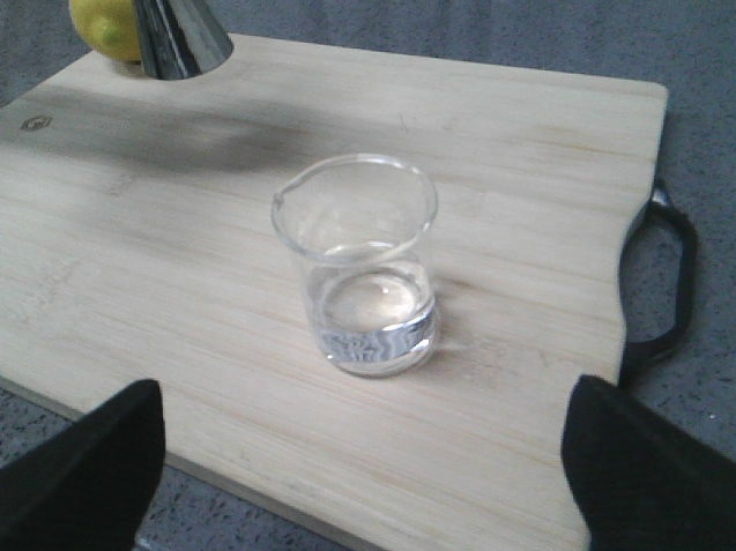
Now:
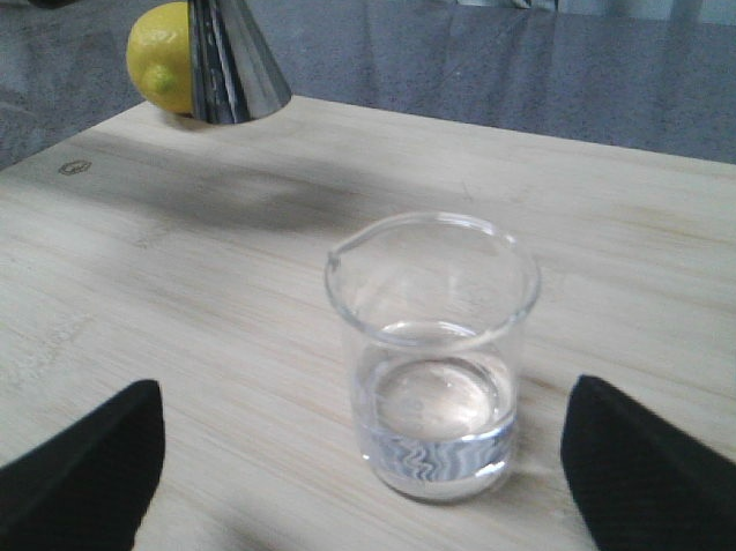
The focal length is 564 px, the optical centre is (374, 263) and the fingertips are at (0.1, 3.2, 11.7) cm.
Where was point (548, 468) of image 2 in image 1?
[462, 345]
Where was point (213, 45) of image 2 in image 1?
[155, 8]
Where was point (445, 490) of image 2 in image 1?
[383, 367]
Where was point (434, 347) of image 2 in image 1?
[363, 260]
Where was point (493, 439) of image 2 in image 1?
[415, 325]
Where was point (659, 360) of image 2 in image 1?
[555, 258]
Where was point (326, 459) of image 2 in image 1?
[290, 354]
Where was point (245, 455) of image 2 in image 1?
[226, 357]
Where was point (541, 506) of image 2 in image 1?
[455, 372]
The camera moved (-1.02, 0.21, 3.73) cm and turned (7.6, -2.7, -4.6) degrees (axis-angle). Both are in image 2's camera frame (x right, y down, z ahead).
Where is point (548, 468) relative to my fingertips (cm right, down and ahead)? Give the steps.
Same point in image 1: (462, 345)
Lens distortion: small
Corrected for the turn = (462, 345) rotated by (-7.6, 2.7, 4.6) degrees = (482, 433)
Disparity in x = 482 − 548 = -66 px
Pixels from centre = 482 − 374 = 108 px
Depth = (focal length × move right − pixels from centre × move ahead) ÷ disparity = (564 × (-1.02) − 108 × 3.73) ÷ (-66) = (-575.28 − 402.84) ÷ (-66) = -978.12 ÷ (-66) = 14.8 cm
Right of the camera = (x − centre x) × depth ÷ focal length = (548 − 374) × 14.8 ÷ 564 = 4.6 cm
Down from the camera = (y − centre y) × depth ÷ focal length = (468 − 263) × 14.8 ÷ 564 = 5.4 cm
Offset = (right, down, depth) − fingertips = (4.6, 5.4, 14.8) − (0.1, 3.2, 11.7) = (4.5, 2.2, 3.1) cm
Between the fingers? no
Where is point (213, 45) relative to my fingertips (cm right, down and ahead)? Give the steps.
Same point in image 1: (155, 8)
Lens distortion: small
Corrected for the turn = (155, 8) rotated by (-7.6, 2.7, 4.6) degrees = (212, 82)
Disparity in y = 82 − 45 = 37 px
Pixels from centre = 82 − 263 = -181 px
Depth = (focal length × move down − pixels from centre × move ahead) ÷ disparity = (564 × 0.21 − (-181) × 3.73) ÷ 37 = (118.44 − (-675.13)) ÷ 37 = 793.57 ÷ 37 = 21.4 cm
Right of the camera = (x − centre x) × depth ÷ focal length = (213 − 374) × 21.4 ÷ 564 = -6.1 cm
Down from the camera = (y − centre y) × depth ÷ focal length = (45 − 263) × 21.4 ÷ 564 = -8.3 cm
Offset = (right, down, depth) − fingertips = (-6.1, -8.3, 21.4) − (0.1, 3.2, 11.7) = (-6.2, -11.5, 9.7) cm
Between the fingers? no
